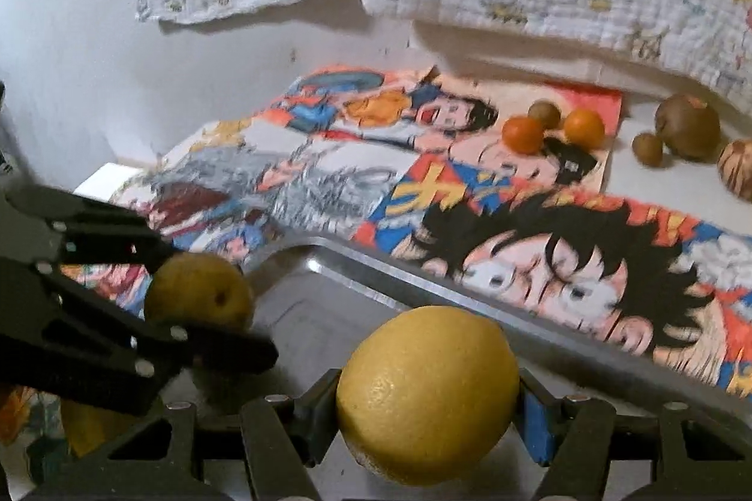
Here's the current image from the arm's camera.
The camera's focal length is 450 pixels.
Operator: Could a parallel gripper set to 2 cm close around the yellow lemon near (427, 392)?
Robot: No
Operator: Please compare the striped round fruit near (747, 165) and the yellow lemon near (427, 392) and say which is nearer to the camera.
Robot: The yellow lemon
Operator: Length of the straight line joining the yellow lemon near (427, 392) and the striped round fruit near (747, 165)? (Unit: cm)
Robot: 30.9 cm
